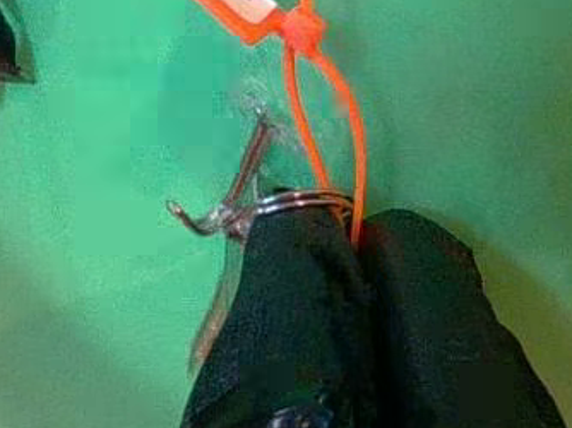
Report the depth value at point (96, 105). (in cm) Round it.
~15cm

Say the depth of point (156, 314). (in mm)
~167mm

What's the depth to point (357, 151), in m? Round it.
~0.10m

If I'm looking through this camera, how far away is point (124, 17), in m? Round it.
~0.13m

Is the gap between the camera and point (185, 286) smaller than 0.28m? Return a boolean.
True

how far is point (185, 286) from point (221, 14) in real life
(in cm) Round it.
~7cm

